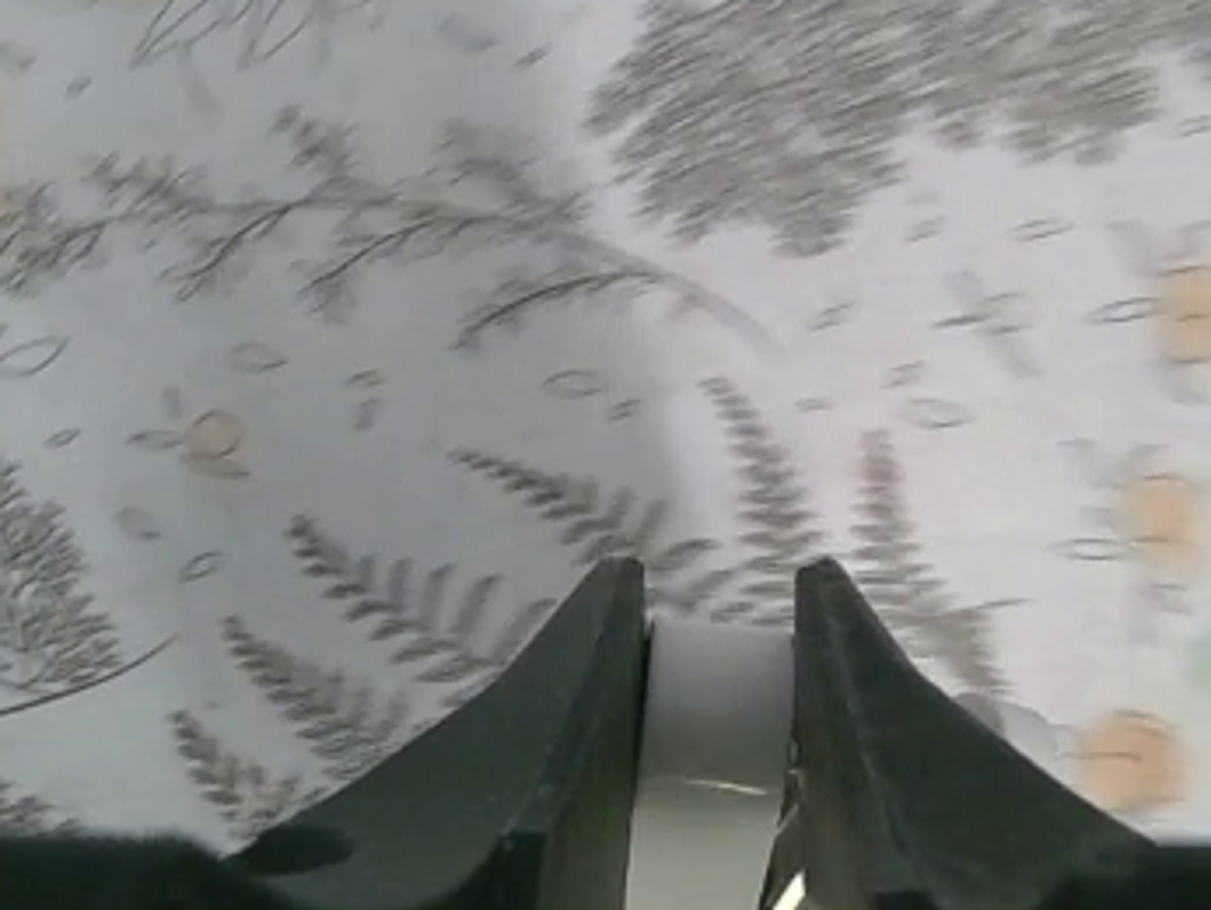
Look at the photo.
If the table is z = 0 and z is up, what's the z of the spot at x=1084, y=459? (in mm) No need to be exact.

Its height is 0 mm.

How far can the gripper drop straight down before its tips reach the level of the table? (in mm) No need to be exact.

The drop is 77 mm.

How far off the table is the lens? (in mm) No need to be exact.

It's 225 mm up.

